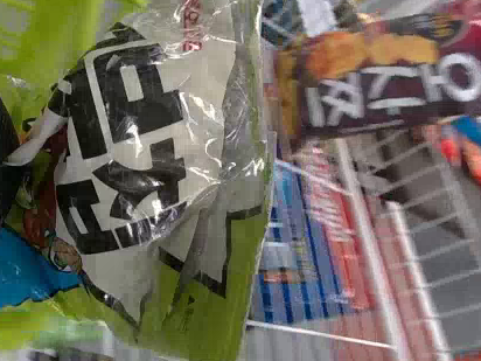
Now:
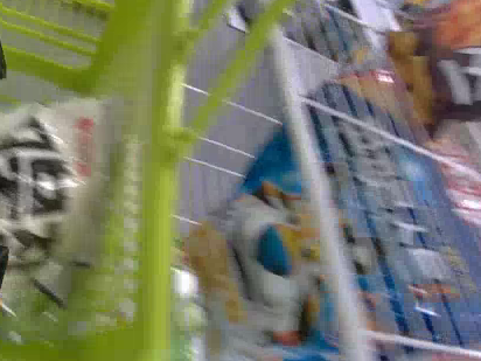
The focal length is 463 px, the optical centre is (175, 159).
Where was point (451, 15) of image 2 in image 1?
[322, 47]
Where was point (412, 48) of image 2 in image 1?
[291, 71]
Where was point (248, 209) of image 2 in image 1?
hidden
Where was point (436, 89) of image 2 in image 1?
[302, 110]
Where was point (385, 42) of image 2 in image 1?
[273, 62]
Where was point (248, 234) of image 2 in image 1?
hidden
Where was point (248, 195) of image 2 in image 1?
hidden
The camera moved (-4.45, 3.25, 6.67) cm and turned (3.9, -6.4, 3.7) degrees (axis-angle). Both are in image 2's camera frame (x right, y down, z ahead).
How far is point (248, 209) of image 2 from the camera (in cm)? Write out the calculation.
Match in image 1: hidden, so can't triangulate
Estimated depth ≈ 49.6 cm
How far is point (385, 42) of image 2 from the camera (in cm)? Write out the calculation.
Match in image 1: (273, 62)
Lens distortion: small
Corrected for the turn = (273, 62) rotated by (-3.9, 6.4, -3.7) degrees = (321, 84)
Shift in x = 321 − 385 = -64 px
Pixels from centre = 321 − 175 = 146 px
Depth = (focal length × move right − pixels from centre × move ahead) / shift = (463 × (-4.45) − 146 × 6.67) / (-64) = (-2060.35 − 973.82) / (-64) = -3034.17 / (-64) = 47.4 cm
